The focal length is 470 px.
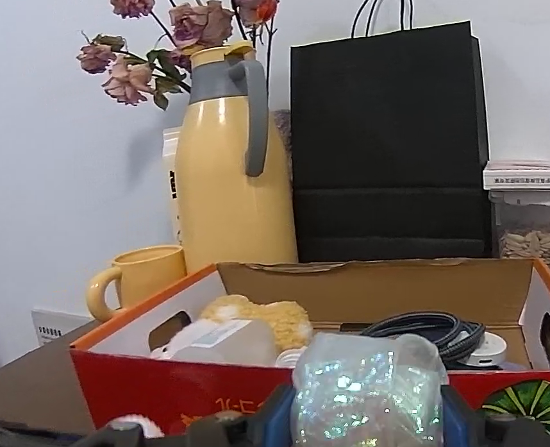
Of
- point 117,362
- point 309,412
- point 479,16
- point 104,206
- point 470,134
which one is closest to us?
point 309,412

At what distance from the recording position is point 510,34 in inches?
22.22

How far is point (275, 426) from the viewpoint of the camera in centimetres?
10.6

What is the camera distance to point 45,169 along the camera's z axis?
3.691ft

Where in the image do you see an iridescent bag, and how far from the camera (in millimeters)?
(368,421), 114 millimeters

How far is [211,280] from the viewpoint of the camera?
1.595 ft

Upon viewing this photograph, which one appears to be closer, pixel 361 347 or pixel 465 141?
pixel 361 347

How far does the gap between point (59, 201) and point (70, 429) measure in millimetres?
899

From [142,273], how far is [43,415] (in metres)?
0.230

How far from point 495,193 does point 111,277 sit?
17.85 inches

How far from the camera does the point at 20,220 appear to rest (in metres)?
1.228

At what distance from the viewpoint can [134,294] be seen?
1.830ft

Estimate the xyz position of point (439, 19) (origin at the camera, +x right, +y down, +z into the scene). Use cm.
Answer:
(22.0, -29.9, 61.2)

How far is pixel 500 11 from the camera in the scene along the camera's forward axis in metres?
0.566

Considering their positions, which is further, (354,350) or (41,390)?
(41,390)

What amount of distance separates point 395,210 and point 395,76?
167 mm

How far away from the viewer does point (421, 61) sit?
53.1 cm

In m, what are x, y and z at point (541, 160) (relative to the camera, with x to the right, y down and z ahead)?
(0.356, -0.096, 0.572)
